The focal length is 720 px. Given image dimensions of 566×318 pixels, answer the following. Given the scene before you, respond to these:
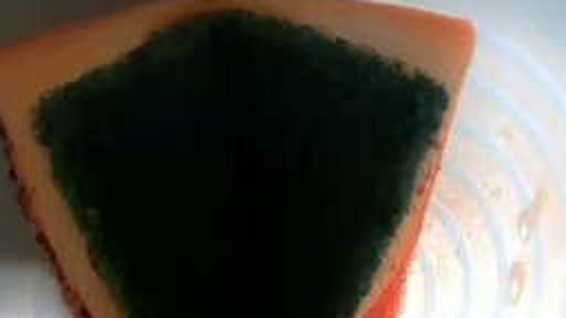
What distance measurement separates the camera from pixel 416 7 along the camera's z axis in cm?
11.5

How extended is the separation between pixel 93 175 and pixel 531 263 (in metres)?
0.09

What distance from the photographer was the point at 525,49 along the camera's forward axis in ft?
0.41

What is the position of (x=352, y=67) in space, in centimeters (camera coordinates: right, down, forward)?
(0.8, -1.0, 8.2)

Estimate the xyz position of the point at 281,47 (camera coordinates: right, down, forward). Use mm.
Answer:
(0, -12, 79)

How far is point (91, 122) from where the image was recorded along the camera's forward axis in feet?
0.25

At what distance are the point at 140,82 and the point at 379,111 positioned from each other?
0.089 ft

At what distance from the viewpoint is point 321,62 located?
81 mm

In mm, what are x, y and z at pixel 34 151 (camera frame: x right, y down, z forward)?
(-27, -1, 76)

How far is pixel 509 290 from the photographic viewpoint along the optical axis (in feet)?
0.44

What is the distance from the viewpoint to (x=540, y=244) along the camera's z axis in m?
0.13

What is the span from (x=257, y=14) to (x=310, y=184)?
0.02 meters

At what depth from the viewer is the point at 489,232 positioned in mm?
130

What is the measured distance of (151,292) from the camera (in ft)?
0.24

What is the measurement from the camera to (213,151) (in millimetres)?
76

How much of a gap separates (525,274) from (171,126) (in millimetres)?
84

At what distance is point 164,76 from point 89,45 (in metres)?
0.01
